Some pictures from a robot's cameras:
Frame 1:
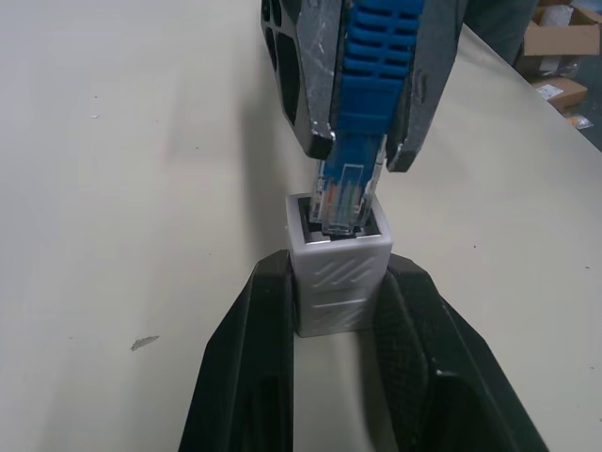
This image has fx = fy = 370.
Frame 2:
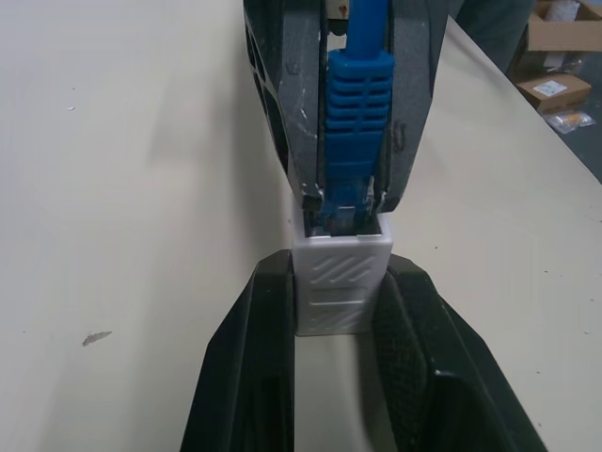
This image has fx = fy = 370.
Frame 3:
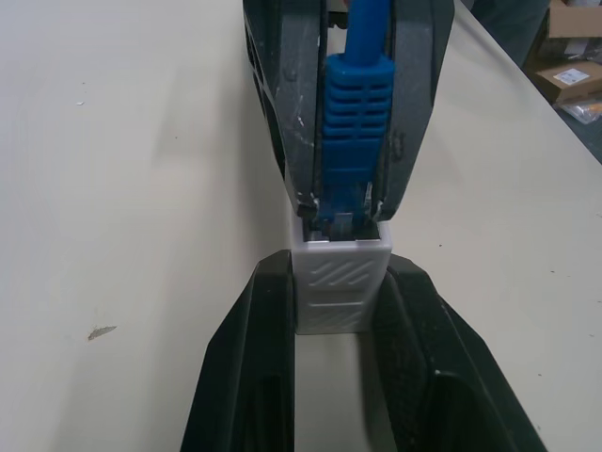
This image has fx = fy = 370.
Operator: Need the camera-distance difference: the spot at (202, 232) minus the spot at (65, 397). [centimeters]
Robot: About 3.1 cm.
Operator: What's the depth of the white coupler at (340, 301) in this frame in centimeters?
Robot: About 8.5 cm.
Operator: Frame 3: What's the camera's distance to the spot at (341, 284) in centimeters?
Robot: About 8.1 cm.
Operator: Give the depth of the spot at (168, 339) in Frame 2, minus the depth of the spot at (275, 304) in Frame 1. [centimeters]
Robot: 2.6 cm.
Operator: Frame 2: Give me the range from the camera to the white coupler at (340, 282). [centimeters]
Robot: About 8.1 cm.
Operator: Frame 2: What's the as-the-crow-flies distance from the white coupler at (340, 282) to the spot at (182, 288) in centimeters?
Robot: About 5.0 cm.
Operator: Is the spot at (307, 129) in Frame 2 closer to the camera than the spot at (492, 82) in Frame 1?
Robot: Yes.
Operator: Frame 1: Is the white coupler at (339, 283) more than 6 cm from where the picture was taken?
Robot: Yes.
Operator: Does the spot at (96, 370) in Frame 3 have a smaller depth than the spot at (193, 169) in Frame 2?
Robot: Yes.
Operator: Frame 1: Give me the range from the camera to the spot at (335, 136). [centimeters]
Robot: About 6.7 cm.
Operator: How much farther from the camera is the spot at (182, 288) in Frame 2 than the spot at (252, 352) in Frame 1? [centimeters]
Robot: 4.3 cm.
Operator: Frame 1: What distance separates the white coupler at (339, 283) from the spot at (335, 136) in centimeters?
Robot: About 3.3 cm.
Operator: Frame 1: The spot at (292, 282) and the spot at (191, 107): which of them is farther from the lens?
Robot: The spot at (191, 107).
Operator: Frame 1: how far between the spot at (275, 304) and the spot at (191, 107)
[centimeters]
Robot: About 13.5 cm.
